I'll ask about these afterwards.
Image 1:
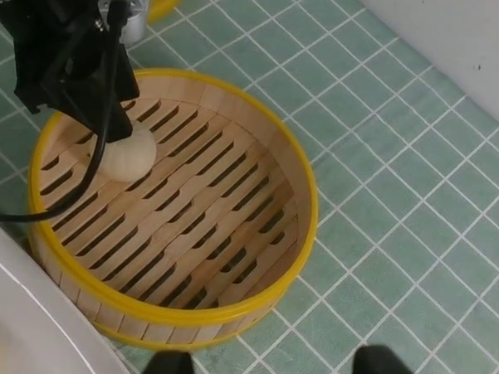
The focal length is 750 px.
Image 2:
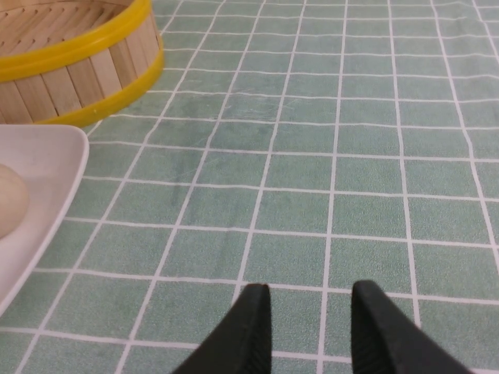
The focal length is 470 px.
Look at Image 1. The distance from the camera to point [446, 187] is 28.8 inches.
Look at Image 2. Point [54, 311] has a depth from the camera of 10.3 inches.
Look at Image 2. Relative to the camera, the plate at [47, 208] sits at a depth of 12.3 inches.
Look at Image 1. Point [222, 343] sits 22.9 inches from the camera.
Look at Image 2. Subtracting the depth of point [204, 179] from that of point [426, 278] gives -3.1 inches.
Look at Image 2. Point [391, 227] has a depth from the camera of 11.1 inches.
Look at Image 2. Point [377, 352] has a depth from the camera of 3.4 inches.
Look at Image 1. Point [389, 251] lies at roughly 26.5 inches from the camera.
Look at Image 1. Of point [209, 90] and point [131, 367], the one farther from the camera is point [209, 90].
